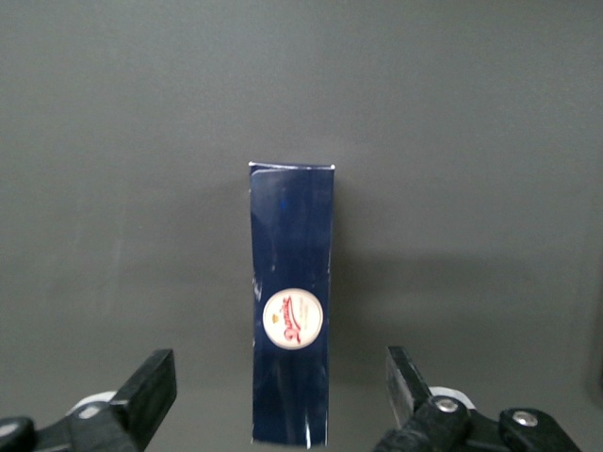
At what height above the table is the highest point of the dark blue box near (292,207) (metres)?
0.119 metres.
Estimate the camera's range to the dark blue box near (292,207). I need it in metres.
0.182 metres.
